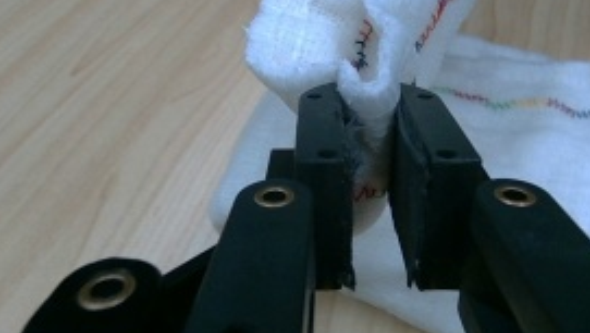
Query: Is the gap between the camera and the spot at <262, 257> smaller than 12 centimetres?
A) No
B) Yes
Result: B)
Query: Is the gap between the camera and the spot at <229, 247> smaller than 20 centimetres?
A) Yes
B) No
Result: A)
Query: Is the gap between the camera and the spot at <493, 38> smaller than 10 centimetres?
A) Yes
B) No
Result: B)
